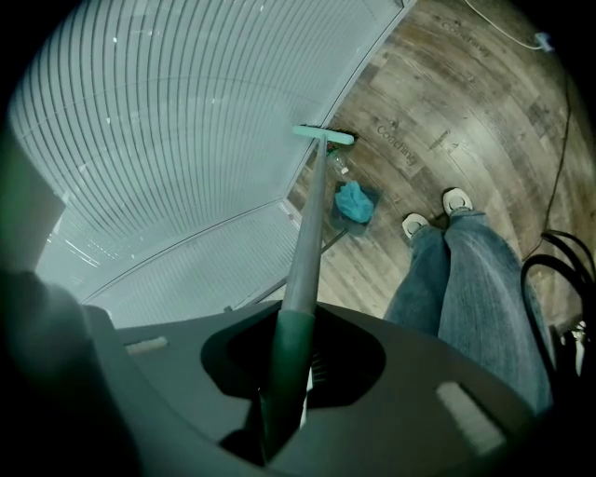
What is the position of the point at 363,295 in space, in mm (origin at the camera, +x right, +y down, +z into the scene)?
(471, 448, 926)

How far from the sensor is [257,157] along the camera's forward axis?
551 millimetres

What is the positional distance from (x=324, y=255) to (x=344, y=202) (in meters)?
0.45

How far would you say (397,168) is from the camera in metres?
0.49

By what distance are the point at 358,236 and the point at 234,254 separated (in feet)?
2.24

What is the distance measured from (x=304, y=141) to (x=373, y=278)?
35.23 inches

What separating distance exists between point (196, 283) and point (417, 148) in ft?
3.61

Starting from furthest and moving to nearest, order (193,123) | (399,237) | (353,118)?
(399,237), (353,118), (193,123)

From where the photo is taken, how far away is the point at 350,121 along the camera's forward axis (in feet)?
1.70

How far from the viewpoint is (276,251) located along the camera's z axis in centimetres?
80.2

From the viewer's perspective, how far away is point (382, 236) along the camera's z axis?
26.31 inches

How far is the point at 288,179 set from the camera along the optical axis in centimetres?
86.5

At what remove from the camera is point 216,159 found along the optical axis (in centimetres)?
41.8

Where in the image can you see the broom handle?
(301, 271)

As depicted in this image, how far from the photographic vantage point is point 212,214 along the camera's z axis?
0.64 metres

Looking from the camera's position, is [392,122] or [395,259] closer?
[392,122]

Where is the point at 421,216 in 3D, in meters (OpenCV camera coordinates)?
(0.515, -0.075, 0.481)

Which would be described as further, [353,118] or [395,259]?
[395,259]
